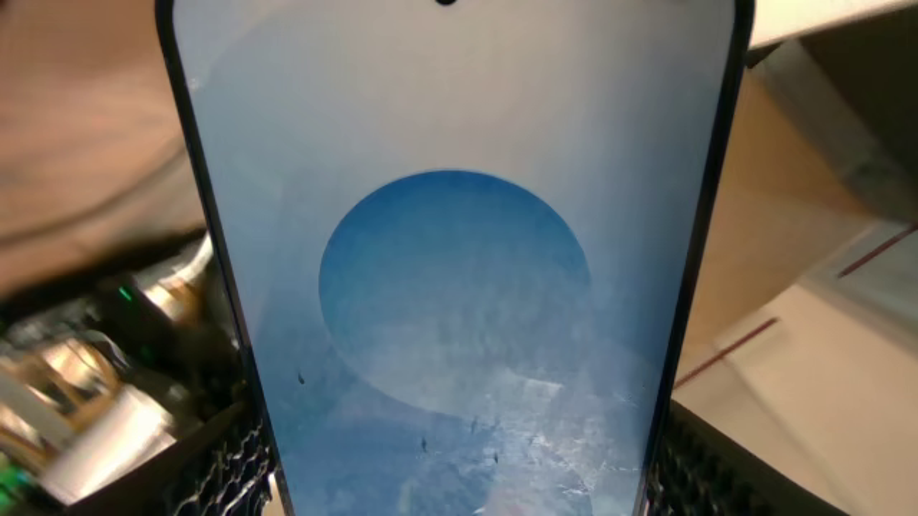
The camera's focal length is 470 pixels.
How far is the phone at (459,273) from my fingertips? Distance is 3.6 centimetres.
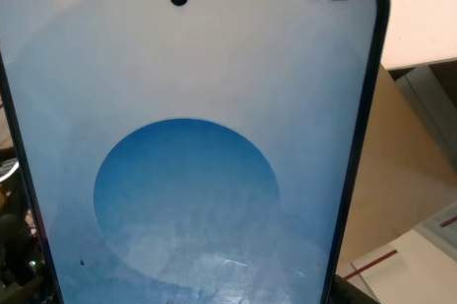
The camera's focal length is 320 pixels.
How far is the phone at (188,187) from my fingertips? Distance is 3.6 centimetres.
